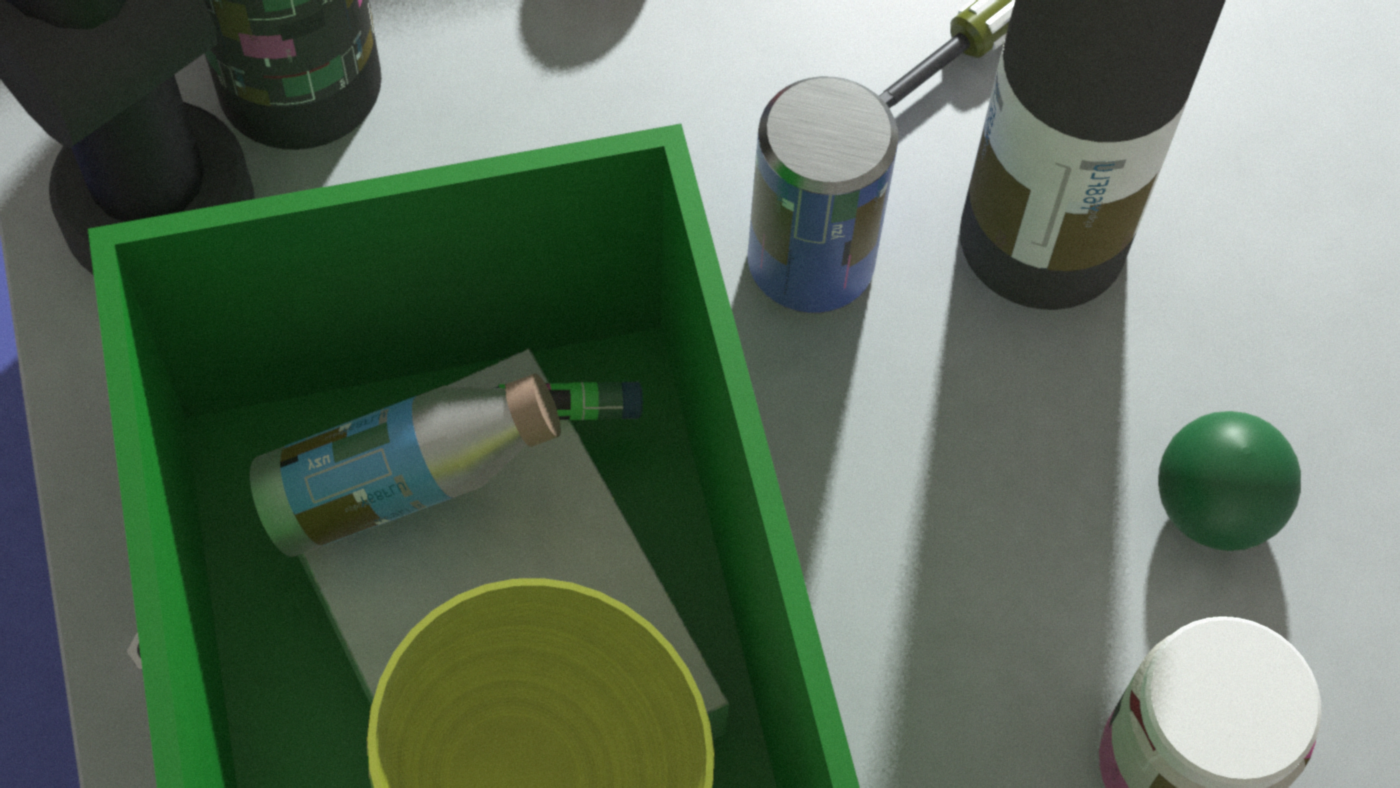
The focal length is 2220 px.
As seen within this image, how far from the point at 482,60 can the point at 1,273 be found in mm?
833

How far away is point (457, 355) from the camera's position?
1.100 metres

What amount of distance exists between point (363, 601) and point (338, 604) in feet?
0.037

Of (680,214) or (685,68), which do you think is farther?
(685,68)

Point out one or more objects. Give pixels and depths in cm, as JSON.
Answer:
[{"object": "bottle", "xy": [397, 461], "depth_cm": 96.5}, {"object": "can", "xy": [820, 192], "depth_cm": 102.6}]

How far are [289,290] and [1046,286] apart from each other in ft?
1.235

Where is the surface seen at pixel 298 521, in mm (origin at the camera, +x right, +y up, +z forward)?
(-177, -56, 976)

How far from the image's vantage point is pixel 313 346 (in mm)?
1060

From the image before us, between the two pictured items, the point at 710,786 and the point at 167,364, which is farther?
the point at 167,364

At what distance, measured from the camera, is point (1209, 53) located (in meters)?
1.212

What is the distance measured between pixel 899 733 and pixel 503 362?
0.256m

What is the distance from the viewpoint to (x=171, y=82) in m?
1.044

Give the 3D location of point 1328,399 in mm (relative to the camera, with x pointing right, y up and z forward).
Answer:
(317, -3, 1117)

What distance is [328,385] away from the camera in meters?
1.097

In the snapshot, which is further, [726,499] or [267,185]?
[267,185]

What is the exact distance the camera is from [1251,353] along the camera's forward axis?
112.8 centimetres

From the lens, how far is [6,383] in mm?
1832

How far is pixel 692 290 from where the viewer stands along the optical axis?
0.974 m
